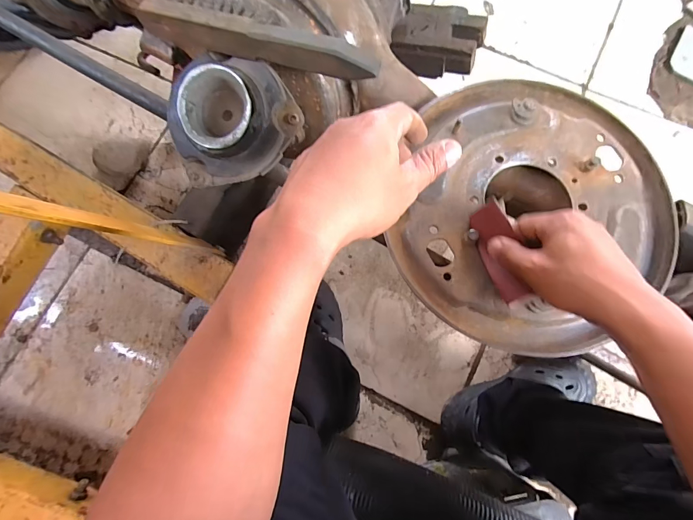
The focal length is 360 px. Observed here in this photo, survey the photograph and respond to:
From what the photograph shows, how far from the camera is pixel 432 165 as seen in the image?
9.68 inches

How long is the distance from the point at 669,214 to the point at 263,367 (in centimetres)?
44.7

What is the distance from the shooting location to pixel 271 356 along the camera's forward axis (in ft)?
0.630

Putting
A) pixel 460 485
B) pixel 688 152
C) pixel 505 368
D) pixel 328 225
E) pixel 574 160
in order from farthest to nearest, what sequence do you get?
pixel 688 152 > pixel 505 368 > pixel 460 485 > pixel 574 160 > pixel 328 225

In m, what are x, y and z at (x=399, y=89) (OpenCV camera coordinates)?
(0.060, -0.194, 0.412)

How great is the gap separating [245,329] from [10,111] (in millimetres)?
939

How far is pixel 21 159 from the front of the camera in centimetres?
58.0

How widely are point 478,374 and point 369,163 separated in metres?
0.608

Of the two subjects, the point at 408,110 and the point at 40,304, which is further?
the point at 40,304

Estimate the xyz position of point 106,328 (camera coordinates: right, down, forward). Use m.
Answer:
(-0.465, 0.133, 0.700)

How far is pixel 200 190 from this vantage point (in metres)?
0.603

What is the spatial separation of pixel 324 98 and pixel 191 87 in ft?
0.450

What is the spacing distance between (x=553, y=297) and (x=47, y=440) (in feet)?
2.750

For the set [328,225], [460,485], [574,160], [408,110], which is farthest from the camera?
[460,485]

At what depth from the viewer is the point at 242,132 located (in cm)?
34.9

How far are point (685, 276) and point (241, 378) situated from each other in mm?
463

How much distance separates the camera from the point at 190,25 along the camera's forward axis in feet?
1.084

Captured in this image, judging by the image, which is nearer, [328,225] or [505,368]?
[328,225]

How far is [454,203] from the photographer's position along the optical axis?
38.1 cm

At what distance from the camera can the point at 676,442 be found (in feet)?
0.779

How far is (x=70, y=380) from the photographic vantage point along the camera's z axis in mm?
675

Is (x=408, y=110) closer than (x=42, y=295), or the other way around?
(x=408, y=110)

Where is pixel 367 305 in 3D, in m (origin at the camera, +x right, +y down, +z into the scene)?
(0.041, 0.091, 0.717)
